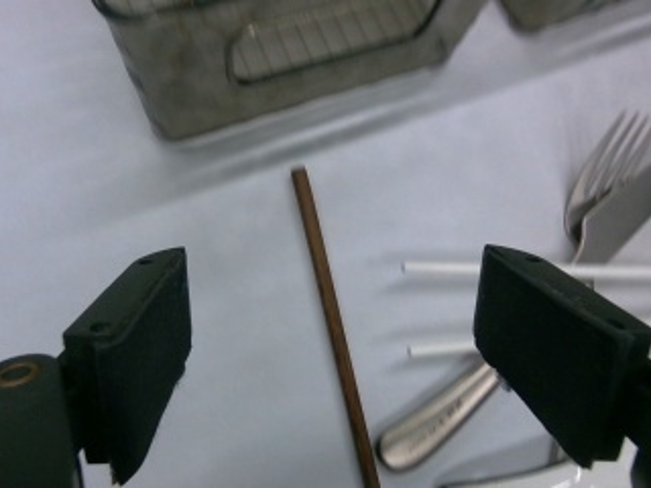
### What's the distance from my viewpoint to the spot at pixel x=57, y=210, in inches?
7.0 inches

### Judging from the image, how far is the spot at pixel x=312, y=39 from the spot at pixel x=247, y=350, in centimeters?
12.2 centimeters

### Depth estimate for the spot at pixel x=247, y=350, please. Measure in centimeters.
17.8 centimeters

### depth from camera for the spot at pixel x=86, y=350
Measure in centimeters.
6.3 centimeters

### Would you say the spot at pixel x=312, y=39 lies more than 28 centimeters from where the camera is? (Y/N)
N

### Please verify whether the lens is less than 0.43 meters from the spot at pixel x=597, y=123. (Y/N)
Y

